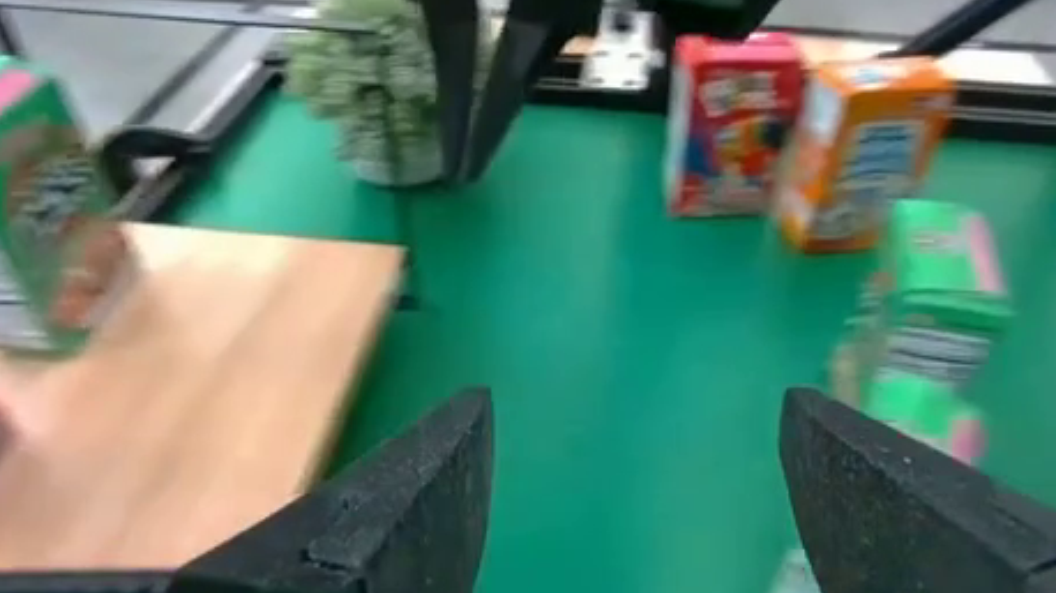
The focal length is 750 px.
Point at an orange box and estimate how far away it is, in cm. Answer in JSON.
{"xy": [879, 100], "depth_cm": 43.9}
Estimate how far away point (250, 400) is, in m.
0.353
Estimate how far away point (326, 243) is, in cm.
43.8
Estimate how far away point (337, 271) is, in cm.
42.1
